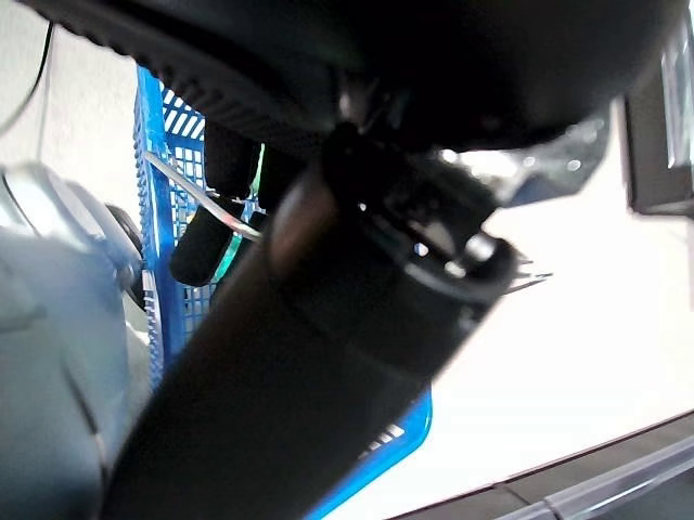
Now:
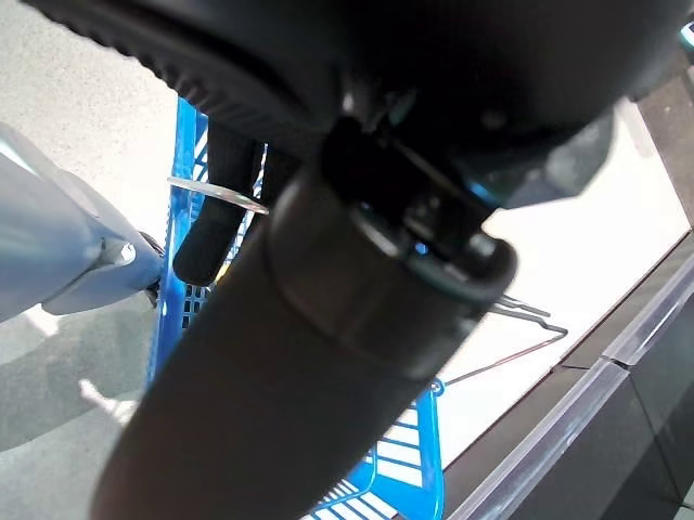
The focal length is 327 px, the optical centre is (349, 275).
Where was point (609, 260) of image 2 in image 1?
[604, 411]
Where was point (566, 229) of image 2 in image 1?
[572, 362]
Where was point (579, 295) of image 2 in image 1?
[554, 433]
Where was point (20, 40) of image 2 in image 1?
out of view
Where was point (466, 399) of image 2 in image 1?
[386, 487]
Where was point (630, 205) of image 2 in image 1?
[653, 364]
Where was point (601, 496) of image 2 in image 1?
out of view
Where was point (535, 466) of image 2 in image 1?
out of view
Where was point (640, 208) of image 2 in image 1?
[663, 371]
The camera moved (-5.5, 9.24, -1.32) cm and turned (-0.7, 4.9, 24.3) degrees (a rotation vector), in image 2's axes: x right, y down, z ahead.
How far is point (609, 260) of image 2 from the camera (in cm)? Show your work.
Same point in image 1: (604, 411)
Lens distortion: small
Corrected for the turn = (604, 411) rotated by (0.7, -4.9, -24.3) degrees = (591, 295)
Shift in y = 295 − 260 = 35 px
Pixels from centre = 295 − 275 = 20 px
Depth = (focal length × move down − pixels from centre × move ahead) / shift = (327 × 9.24 − 20 × (-1.32)) / 35 = (3021.48 − (-26.4)) / 35 = 3047.88 / 35 = 87.1 cm
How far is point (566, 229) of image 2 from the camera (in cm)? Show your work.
Same point in image 1: (572, 362)
Lens distortion: small
Corrected for the turn = (572, 362) rotated by (0.7, -4.9, -24.3) degrees = (548, 265)
Shift in y = 265 − 229 = 36 px
Pixels from centre = 265 − 275 = -10 px
Depth = (focal length × move down − pixels from centre × move ahead) / shift = (327 × 9.24 − (-10) × (-1.32)) / 36 = (3021.48 − 13.2) / 36 = 3008.28 / 36 = 83.6 cm
